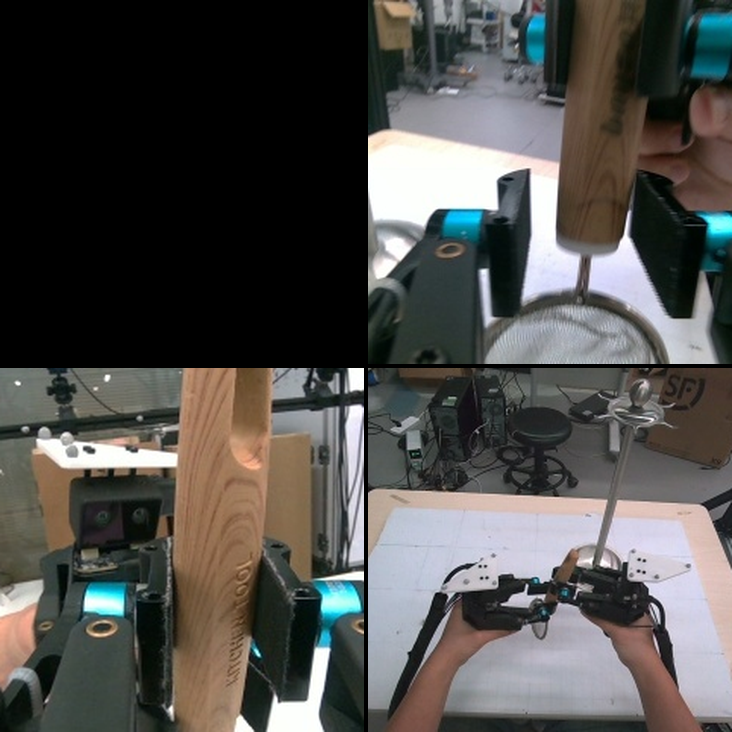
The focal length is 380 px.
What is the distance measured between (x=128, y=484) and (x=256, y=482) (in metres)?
0.119

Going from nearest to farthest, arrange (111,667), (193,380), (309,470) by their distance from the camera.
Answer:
(111,667)
(193,380)
(309,470)

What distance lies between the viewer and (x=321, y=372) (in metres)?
1.243

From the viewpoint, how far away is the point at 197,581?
9.2cm

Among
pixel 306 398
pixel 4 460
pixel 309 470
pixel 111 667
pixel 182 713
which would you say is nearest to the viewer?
pixel 111 667

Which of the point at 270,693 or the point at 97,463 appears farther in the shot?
the point at 97,463

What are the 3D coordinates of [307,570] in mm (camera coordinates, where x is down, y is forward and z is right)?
(120, 2182, 728)

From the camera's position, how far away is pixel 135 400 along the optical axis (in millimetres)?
2484

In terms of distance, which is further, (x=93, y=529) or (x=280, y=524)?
(x=280, y=524)

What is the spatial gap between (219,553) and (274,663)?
0.028 m

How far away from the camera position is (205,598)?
0.092 meters

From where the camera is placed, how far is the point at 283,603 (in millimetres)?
80

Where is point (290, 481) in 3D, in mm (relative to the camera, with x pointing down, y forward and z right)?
(-372, 2039, 586)

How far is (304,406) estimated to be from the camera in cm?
126.8

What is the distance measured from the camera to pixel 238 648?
98 millimetres

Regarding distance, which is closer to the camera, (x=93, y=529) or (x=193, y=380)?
(x=193, y=380)

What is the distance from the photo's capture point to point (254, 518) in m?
0.088

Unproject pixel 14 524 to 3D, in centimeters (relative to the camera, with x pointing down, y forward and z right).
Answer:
(-16.6, 237.2, -107.4)

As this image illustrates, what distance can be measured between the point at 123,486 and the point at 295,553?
2.068 m

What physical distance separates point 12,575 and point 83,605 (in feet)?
8.612

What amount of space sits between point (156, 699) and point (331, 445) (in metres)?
2.231

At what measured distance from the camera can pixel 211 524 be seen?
8.7 cm
